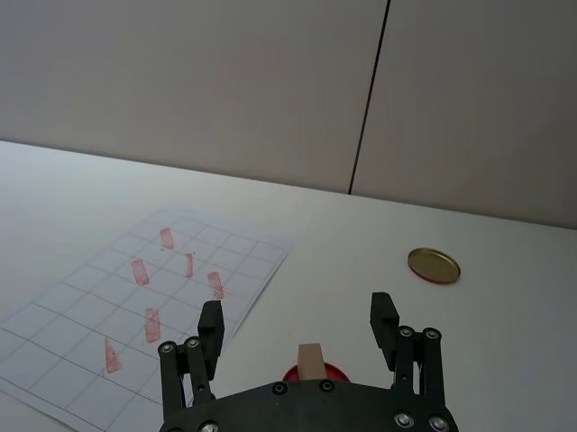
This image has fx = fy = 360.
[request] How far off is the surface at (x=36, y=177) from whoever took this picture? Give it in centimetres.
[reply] Approximately 54.0 centimetres.
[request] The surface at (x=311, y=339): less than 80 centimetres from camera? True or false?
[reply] True
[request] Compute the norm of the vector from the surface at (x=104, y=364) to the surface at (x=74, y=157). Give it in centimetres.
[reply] approx 43.2 centimetres
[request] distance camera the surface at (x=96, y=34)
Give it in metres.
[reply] The depth is 0.513 metres.
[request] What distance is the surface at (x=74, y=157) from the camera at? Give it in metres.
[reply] The camera is 0.604 metres from the surface at (x=74, y=157).
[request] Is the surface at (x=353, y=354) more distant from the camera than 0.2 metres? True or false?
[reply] True
